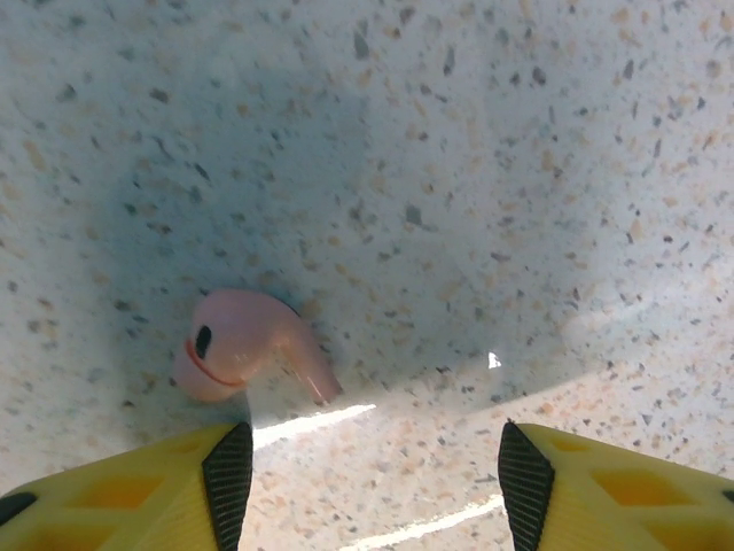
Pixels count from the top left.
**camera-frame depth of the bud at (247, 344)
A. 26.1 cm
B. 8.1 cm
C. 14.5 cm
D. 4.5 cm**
B

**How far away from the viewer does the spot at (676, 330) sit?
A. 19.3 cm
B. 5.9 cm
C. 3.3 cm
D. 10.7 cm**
D

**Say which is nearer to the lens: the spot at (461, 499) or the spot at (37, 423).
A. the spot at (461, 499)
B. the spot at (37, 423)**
B

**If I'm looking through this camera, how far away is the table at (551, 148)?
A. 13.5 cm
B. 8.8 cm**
B

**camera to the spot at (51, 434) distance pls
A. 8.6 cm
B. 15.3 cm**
A

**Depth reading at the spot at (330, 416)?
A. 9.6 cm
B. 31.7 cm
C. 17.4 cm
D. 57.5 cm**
A

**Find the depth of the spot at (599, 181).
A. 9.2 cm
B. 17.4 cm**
A

